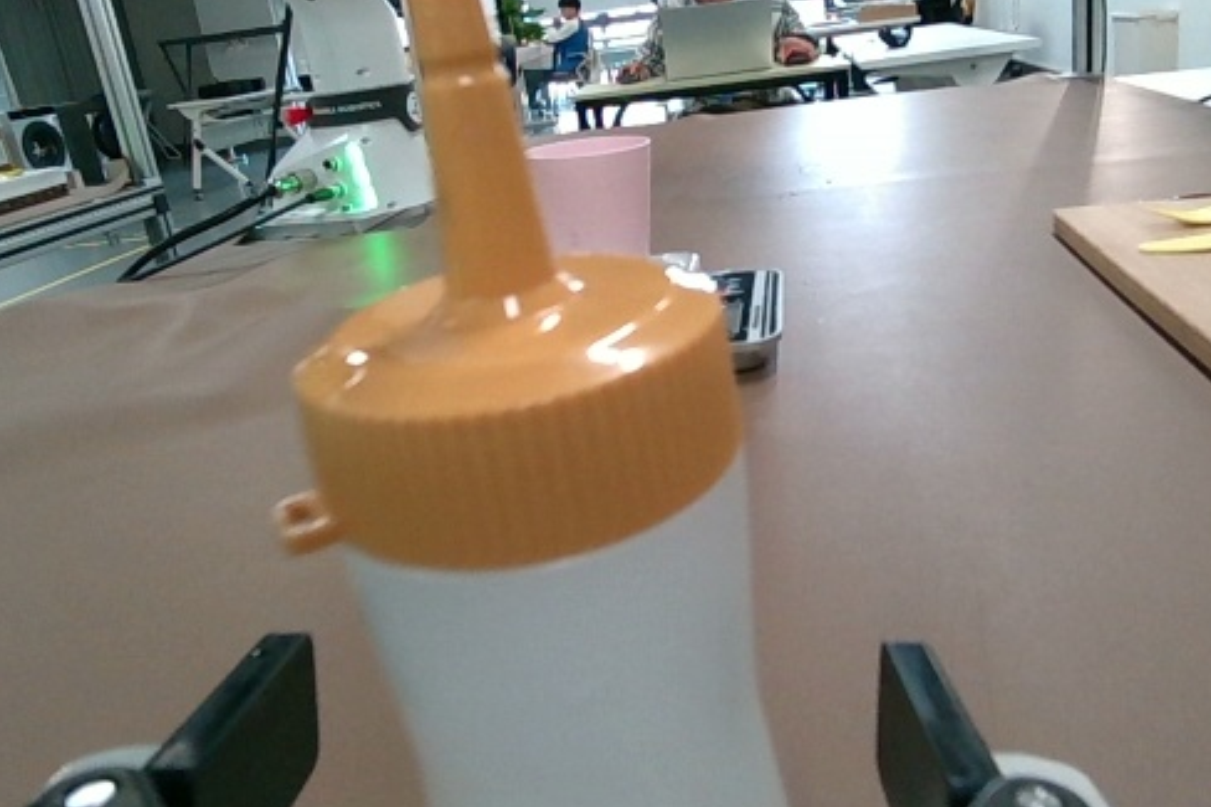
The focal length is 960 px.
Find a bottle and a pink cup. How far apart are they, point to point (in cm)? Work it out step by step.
Bottle: pixel (522, 423), depth: about 9.4 cm
Pink cup: pixel (594, 180), depth: about 53.3 cm
Offset across the image: about 8.7 cm
Depth offset = 53.3 - 9.4 = 43.9 cm
Total distance = sqrt(offset across the image^2 + depth offset^2) = sqrt(8.7^2 + 43.9^2) = 44.8 cm
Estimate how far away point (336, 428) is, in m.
0.100
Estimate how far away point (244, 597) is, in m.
0.362
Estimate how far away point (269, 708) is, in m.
0.132
